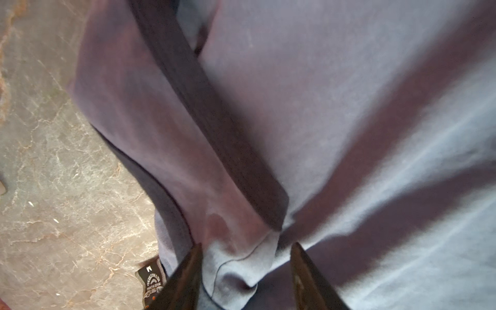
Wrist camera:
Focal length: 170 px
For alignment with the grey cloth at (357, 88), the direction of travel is right.
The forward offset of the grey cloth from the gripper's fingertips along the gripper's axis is 0.02 m.
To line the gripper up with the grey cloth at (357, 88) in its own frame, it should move 0.05 m right and 0.08 m up.
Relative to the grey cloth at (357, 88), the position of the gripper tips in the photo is lower.
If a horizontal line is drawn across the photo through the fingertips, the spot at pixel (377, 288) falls below it.
